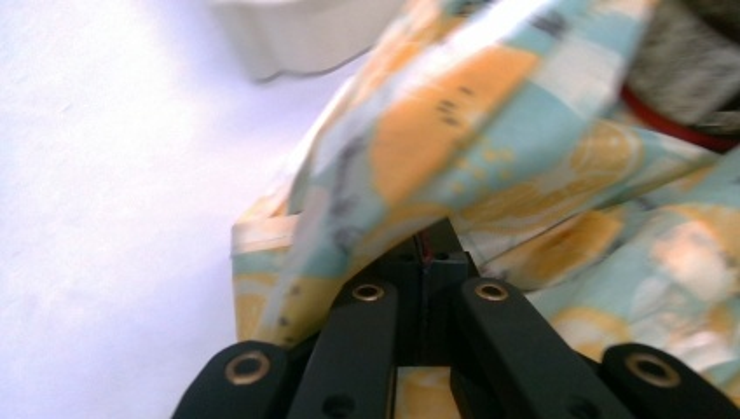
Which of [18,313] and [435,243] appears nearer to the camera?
[435,243]

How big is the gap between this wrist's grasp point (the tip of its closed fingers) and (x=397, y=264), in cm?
3.6

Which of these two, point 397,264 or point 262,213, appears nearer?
point 397,264

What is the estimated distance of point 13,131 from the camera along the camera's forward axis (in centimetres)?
15.4

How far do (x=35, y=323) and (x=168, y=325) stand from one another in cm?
4.6

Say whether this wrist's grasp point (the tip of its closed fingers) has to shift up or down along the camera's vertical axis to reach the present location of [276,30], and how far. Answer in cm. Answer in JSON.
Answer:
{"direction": "up", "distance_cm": 6.7}

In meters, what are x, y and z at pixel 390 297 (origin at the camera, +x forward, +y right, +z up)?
(0.070, 0.004, -0.016)

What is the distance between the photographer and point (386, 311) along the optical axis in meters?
0.07

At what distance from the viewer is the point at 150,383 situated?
0.364 ft

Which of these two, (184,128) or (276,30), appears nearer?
(276,30)

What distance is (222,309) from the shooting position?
0.12 metres

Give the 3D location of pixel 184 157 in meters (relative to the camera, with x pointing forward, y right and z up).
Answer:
(0.140, -0.069, 0.019)

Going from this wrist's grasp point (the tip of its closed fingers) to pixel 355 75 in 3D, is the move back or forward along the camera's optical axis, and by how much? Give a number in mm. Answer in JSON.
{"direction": "forward", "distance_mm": 29}

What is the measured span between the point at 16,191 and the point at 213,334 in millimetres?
101

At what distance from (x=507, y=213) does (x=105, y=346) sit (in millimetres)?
125

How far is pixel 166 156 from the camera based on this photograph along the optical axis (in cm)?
14.1

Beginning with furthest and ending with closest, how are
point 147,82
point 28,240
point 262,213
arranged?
point 147,82, point 28,240, point 262,213

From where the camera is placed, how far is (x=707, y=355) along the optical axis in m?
0.08

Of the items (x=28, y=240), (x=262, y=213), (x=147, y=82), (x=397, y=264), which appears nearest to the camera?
(x=397, y=264)

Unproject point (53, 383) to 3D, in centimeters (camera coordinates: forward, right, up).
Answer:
(11.4, -9.6, -5.2)

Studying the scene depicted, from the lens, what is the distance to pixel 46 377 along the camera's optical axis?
115mm

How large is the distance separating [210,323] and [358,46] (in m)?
0.11

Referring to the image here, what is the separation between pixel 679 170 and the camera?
0.320ft

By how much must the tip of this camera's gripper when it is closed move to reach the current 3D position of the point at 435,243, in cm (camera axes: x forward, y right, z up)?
(-3.1, 0.5, 0.0)

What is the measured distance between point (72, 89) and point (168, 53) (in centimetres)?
4.3

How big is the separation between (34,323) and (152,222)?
1.86 inches

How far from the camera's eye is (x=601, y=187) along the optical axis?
0.313 ft
